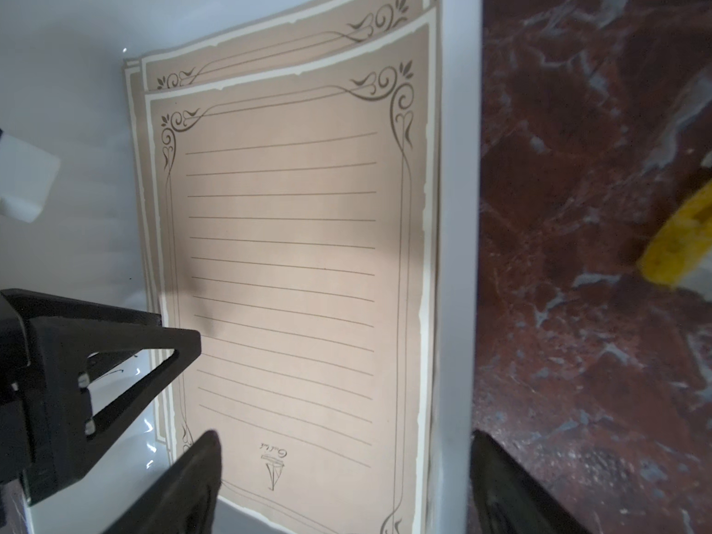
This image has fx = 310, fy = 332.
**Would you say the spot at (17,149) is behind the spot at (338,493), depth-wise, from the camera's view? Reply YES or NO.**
NO

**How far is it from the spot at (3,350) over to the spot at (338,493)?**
0.167 m

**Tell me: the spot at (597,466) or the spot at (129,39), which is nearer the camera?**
the spot at (597,466)

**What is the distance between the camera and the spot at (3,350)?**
0.114 m

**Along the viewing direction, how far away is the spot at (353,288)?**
0.155 m

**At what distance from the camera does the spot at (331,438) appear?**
0.172 m

